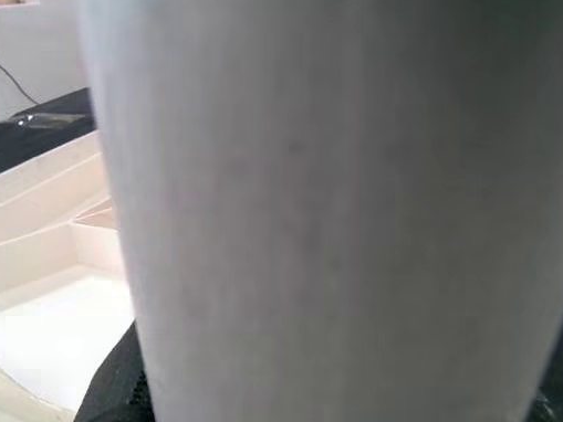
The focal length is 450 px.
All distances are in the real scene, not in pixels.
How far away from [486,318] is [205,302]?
33 millimetres

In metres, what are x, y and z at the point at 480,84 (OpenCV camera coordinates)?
(0.018, -0.011, 0.042)

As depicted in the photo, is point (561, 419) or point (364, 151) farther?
point (561, 419)

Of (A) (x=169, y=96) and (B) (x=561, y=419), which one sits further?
(B) (x=561, y=419)

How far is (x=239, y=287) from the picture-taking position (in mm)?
48

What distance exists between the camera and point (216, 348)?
0.052m

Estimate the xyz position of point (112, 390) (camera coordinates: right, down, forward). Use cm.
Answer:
(-2.4, 2.5, 6.0)

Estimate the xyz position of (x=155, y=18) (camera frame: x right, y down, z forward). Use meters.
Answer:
(-0.011, -0.017, 0.038)

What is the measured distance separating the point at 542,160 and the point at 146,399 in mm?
56

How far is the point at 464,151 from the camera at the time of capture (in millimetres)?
44

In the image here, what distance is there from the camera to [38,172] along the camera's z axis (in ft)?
1.046

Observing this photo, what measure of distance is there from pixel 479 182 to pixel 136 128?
3.4cm

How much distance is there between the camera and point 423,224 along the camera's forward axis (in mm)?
47

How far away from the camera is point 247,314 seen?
4.9 centimetres

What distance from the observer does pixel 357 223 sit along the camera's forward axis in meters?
0.046

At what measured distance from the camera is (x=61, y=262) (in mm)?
244

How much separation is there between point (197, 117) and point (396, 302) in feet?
0.096

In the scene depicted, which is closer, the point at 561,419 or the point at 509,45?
the point at 509,45

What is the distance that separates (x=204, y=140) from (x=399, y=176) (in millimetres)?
19

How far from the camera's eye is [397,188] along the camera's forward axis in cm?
4.5
